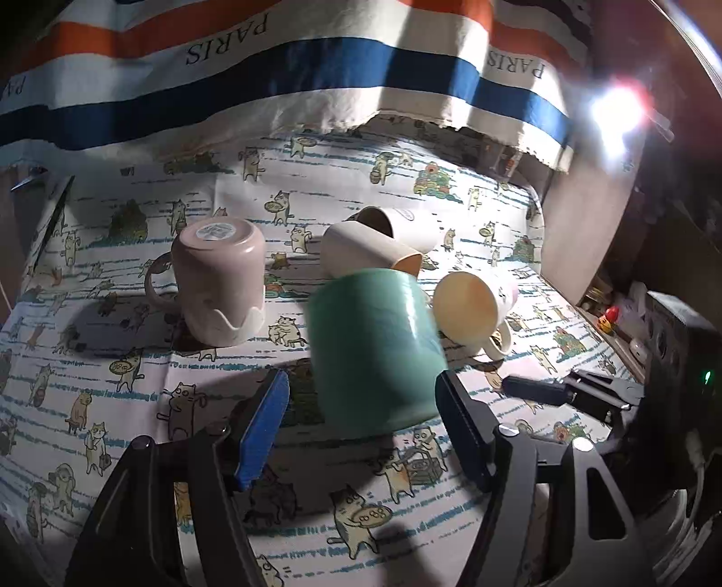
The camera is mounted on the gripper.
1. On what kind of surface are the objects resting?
The objects are resting on a white cloth printed with cartoon cats and blue lines.
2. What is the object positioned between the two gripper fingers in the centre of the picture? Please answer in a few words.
A green cup
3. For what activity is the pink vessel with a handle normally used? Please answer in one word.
Drinking
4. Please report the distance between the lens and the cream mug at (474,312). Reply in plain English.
263 millimeters, roughly.
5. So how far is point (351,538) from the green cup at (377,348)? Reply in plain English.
Somewhere around 125 millimeters.
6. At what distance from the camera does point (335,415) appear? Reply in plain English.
I'd estimate 142 millimeters.
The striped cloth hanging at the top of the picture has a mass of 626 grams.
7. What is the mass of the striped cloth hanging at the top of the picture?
The striped cloth has a mass of 626 grams.
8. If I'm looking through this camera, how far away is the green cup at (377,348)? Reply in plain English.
It's about 141 millimeters away.
